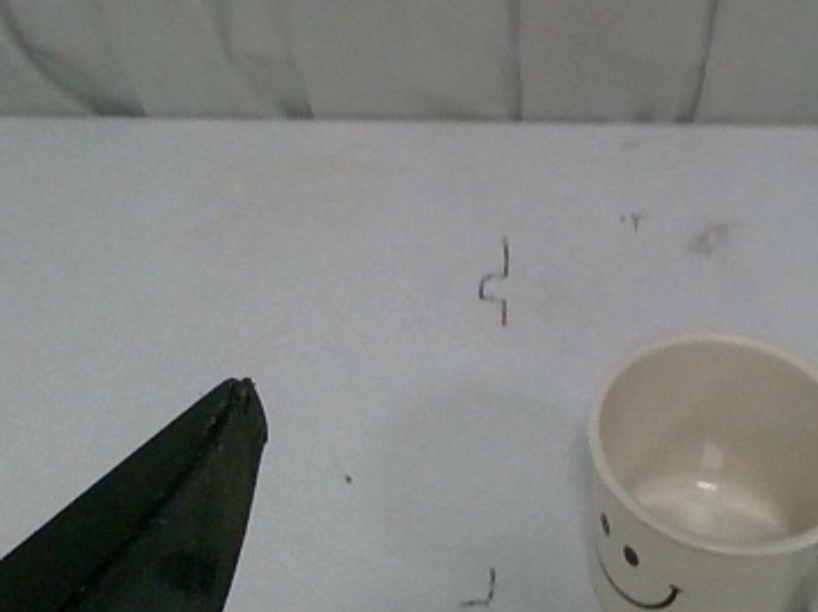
If the gripper slid straight sideways into the mug, which side of the mug, as the camera sees it, would not take the hit, right or left?
A: left B: right
Answer: B
If someone accidentally deleted half the image and the mug survived, which half went, left or right?
A: left B: right
Answer: A
